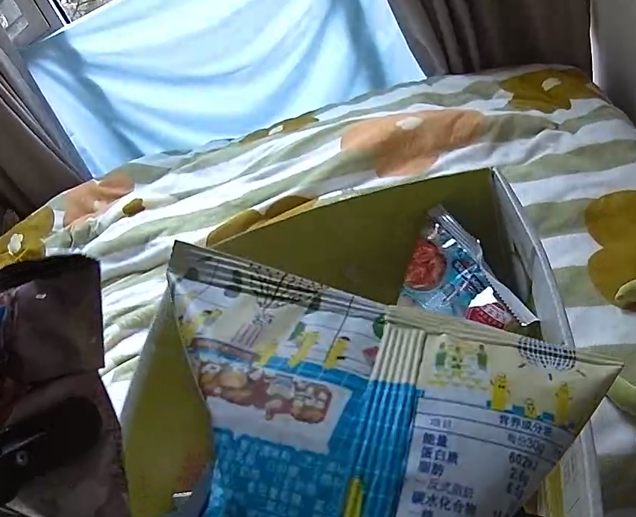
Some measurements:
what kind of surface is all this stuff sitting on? It's on a bed with a striped, flowered cover.
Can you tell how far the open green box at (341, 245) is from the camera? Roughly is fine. Around 0.34 metres
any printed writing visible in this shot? Yes, there is Chinese text printed on the front packet.
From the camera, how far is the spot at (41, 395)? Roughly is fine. Around 0.12 metres
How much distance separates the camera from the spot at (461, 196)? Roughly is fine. Around 0.30 metres
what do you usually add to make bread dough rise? Yeast
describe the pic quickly A blue and cream packet is in front of an open box with a smaller packet inside, on a flowery bed near a window covered by blue cloth.
